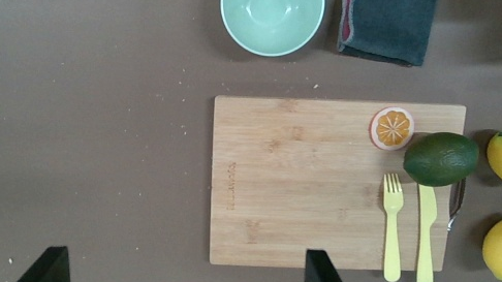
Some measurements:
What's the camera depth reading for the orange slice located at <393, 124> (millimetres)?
516
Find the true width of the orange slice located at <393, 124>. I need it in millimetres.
56
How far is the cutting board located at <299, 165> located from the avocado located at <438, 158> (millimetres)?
166
